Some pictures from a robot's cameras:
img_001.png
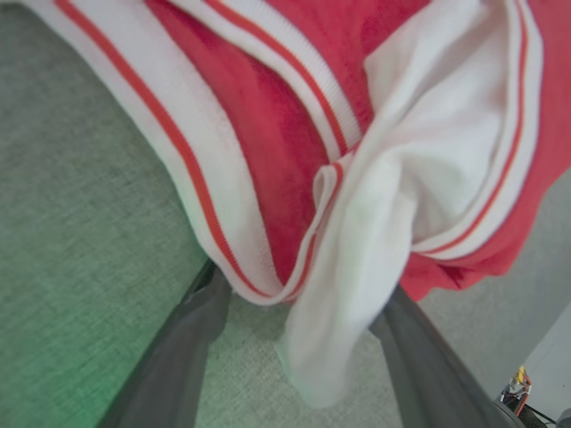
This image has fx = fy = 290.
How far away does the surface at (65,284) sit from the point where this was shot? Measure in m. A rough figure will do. 0.09
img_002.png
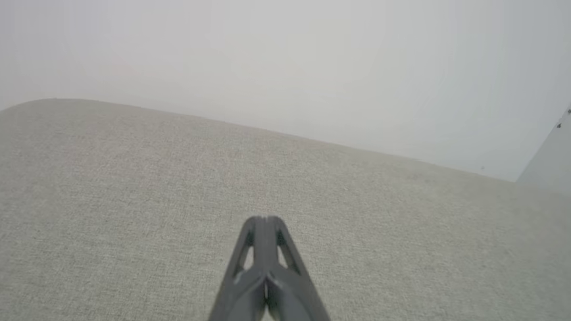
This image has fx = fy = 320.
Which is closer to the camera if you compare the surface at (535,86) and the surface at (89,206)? surface at (89,206)
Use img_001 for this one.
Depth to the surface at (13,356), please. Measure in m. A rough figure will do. 0.09
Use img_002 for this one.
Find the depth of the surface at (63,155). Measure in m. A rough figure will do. 0.33
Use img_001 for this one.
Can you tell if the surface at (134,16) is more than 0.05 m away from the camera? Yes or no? Yes.
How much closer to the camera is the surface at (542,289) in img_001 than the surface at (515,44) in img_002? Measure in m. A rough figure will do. 0.47
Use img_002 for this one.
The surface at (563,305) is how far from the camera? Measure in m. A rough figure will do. 0.29
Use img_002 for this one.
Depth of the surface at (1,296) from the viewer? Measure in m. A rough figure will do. 0.18
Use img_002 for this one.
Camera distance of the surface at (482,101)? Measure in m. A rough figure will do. 0.73
